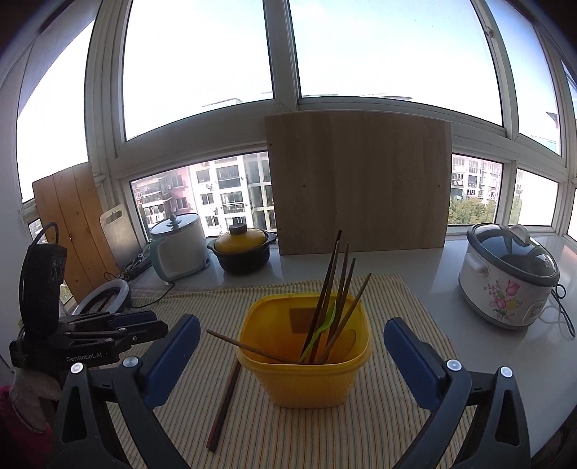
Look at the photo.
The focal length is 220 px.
Input: Find the distance between point column 195, row 98 and the camera.
A) 86.0cm B) 139.0cm C) 53.2cm
Output: C)
Input: Estimate the distance between the camera and point column 278, row 148.
A) 13.8cm B) 54.7cm C) 109.0cm D) 27.4cm
Output: B)
Input: Is point column 258, row 296 nearer the camera than point column 394, row 225 is?
A) Yes B) No
Output: A)
Input: Checking: how far is point column 442, row 95 from my camera right now?
A) 32.0cm B) 48.6cm
Output: B)
Input: distance camera point column 453, row 176
A) 60.8cm B) 42.0cm
Output: A)
